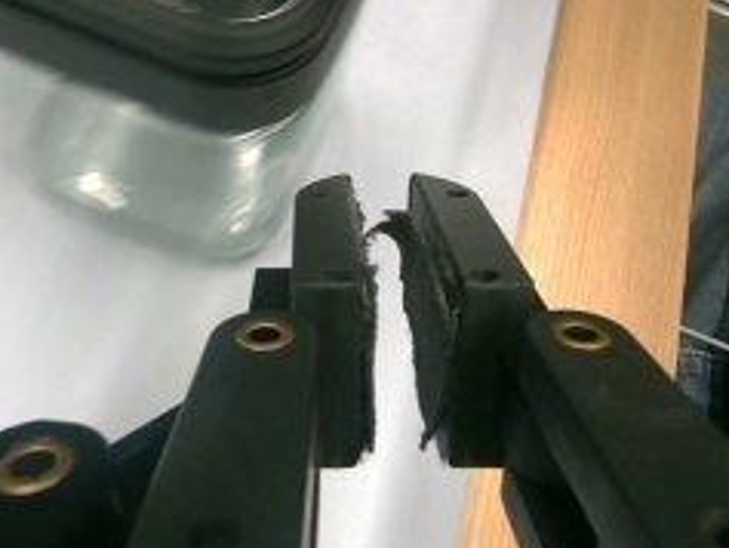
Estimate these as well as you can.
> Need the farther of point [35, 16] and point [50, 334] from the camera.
point [50, 334]
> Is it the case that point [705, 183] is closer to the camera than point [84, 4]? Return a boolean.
false
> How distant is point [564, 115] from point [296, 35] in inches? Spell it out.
five inches
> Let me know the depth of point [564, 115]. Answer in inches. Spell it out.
nine inches
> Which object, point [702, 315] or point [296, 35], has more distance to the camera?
point [702, 315]
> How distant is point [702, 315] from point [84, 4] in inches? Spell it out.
nine inches
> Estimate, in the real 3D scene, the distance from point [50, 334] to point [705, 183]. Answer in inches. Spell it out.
ten inches
